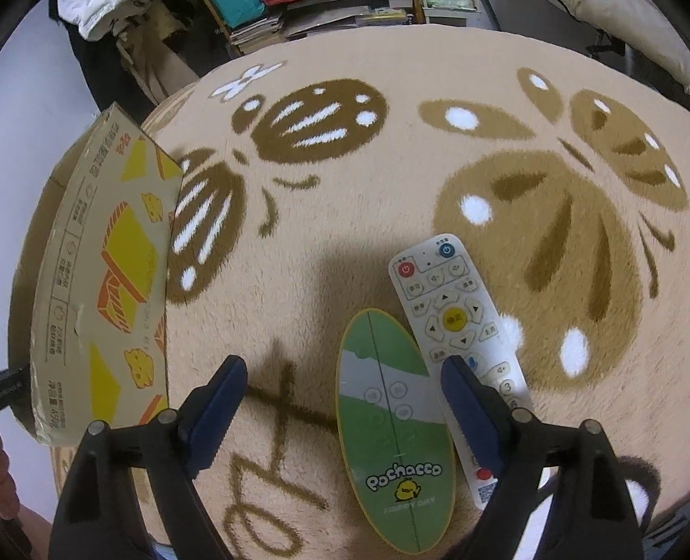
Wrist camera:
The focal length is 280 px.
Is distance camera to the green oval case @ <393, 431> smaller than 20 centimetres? Yes.
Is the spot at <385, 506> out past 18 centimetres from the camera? No.
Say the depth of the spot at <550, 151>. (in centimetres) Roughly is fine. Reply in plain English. Looking through the camera, the spot at <550, 151> is about 15 centimetres away.
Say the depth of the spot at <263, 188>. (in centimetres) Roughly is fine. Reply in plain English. The z-distance from the camera to the spot at <263, 188> is 19 centimetres.
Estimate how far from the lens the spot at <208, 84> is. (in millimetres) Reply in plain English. Looking through the camera, the spot at <208, 84> is about 323 millimetres away.
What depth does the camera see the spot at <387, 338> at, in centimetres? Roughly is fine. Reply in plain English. The spot at <387, 338> appears at a camera distance of 14 centimetres.
